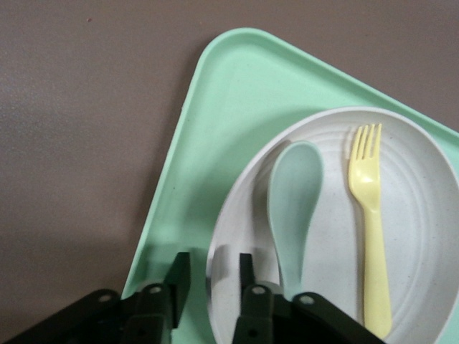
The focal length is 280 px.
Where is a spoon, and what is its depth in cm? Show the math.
Position in the image: (297, 173)
Edge pixels: (280, 273), (302, 141)
Span in the image = √((302 - 280)² + (273 - 141)²) = 134 px
Actual span ≈ 8.2 cm
Distance = focal length · actual span / span in the image = 280 · 8.2 / 134 = 17.1 cm
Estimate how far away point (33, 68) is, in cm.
14.3
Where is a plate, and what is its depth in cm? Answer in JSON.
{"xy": [419, 190], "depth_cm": 20.8}
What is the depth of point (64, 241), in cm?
15.3
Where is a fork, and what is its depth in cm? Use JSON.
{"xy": [363, 161], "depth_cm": 19.0}
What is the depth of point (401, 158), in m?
0.200
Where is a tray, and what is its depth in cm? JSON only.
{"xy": [255, 85], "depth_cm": 17.4}
